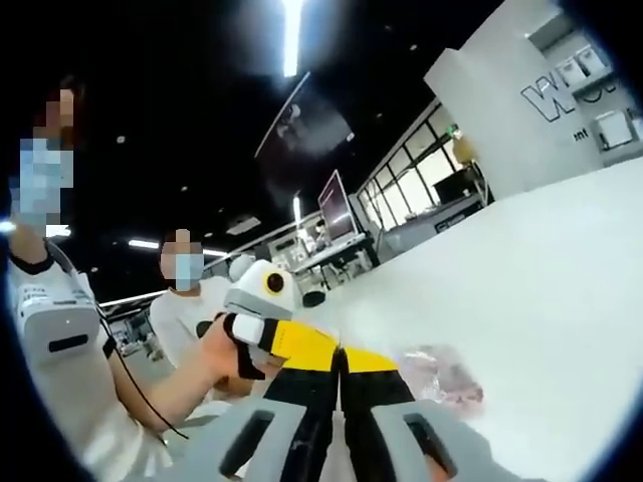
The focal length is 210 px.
[request] If you measured from the camera, would the spot at pixel 427,284 or the spot at pixel 328,314 be closer? Reply in plain English.
[reply] It looks like the spot at pixel 427,284 is nearer.
[request] Quick check: how far is the spot at pixel 361,117 from the spot at pixel 494,197 (centimeters)? Reply in plain English.
[reply] My estimate is 245 cm.
[request] Depth ordering question: the spot at pixel 463,95 in front of the spot at pixel 361,117 relative to the camera?
[reply] yep
[request] Tell me which of the spot at pixel 271,182 and the spot at pixel 494,197 sits nearer to the lens. Reply in plain English.
[reply] The closer one is the spot at pixel 271,182.
[request] Report the depth value at the spot at pixel 453,102. Give it in centimeters. Reply in plain English.
[reply] Looks like 190 cm.
[request] Please compute the straight-line distance between the spot at pixel 453,102 and the spot at pixel 271,182. Give it in centimeters. Reply in plain English.
[reply] approx 255 cm
